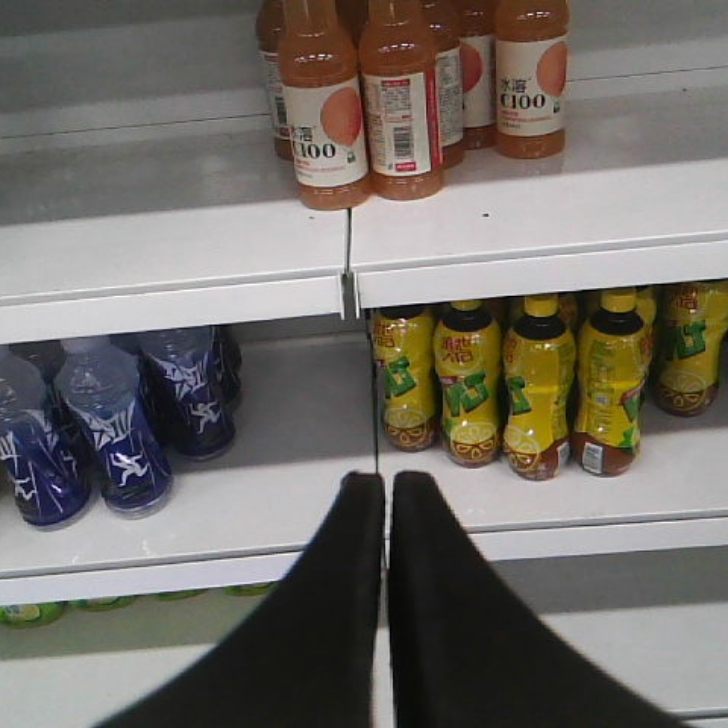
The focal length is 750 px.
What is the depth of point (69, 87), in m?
0.809
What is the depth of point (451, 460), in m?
0.799
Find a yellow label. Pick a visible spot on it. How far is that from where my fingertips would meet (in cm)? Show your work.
Where the fingertips would meet: pixel (388, 526), depth ≈ 12.0 cm
Yellow label: pixel (466, 355), depth ≈ 70.8 cm
Ahead = object depth − fingertip depth = 70.8 − 12.0 = 58.8 cm
Right of the fingertips ≈ 7.4 cm
Down from the fingertips ≈ -1.5 cm
Total distance = √(ahead² + right² + down²) = √(58.8² + 7.4² + (-1.5)²) = 59.3 cm
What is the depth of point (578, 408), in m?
0.738
